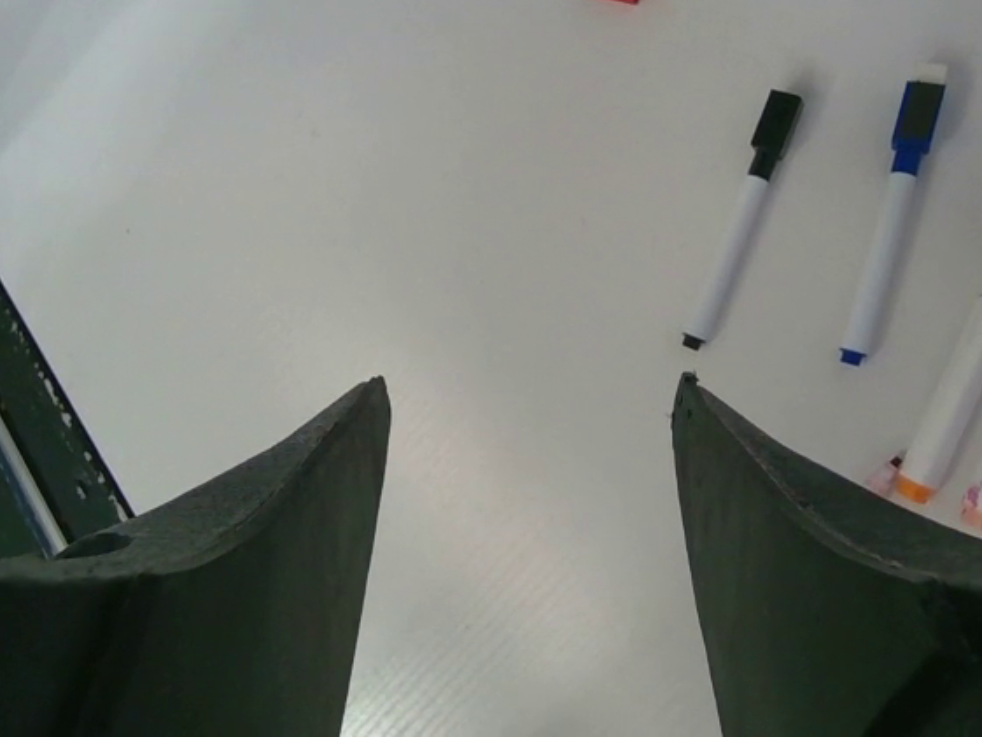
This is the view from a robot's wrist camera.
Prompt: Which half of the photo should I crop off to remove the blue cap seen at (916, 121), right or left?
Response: Right

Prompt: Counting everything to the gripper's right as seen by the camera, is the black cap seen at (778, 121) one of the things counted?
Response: Yes

